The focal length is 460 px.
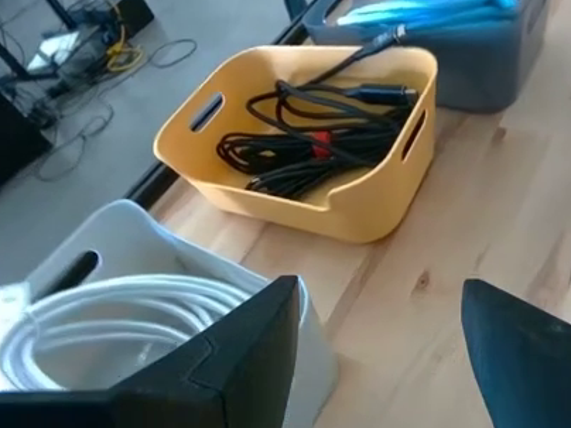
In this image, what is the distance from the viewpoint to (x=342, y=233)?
12.80 inches

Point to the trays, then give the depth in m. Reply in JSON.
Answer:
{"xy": [293, 211], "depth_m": 0.334}

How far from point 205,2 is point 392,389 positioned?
3.834 m

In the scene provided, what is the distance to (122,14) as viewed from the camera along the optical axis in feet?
11.917

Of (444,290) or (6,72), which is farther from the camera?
(6,72)

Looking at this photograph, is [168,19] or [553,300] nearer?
[553,300]

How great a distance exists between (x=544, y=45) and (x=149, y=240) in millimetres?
401

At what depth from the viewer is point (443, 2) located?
0.353 m

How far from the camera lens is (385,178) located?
0.929 feet

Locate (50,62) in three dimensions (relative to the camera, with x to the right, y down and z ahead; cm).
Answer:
(-165.7, -107.4, 346.0)

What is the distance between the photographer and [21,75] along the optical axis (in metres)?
3.414

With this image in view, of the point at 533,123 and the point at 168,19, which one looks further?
the point at 168,19

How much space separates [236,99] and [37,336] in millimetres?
254

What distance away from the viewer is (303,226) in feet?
1.155

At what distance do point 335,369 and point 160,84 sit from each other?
296.7 centimetres

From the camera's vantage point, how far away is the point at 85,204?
2367 mm

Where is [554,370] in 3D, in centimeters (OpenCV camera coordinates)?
(4.0, 2.3, 6.3)

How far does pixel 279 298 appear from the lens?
0.094 meters
